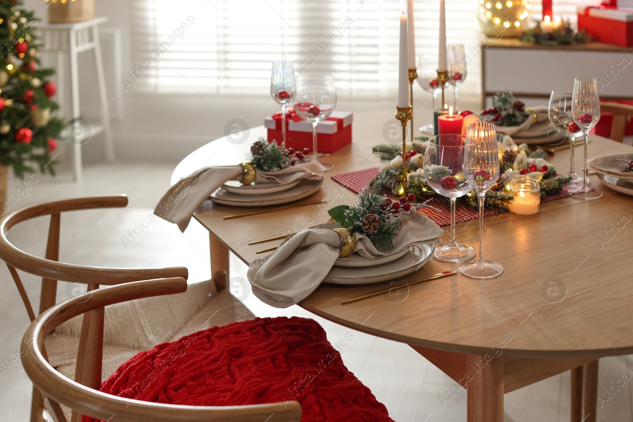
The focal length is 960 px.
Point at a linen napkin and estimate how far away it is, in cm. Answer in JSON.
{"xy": [321, 257], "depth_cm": 154.1}
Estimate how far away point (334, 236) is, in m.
1.568
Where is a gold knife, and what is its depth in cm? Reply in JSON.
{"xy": [396, 287], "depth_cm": 153.6}
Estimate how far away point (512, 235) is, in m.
1.709
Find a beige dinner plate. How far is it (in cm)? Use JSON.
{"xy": [267, 197], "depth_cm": 188.9}
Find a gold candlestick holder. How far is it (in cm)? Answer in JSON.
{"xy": [404, 120], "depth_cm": 174.5}
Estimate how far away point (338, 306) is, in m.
1.488
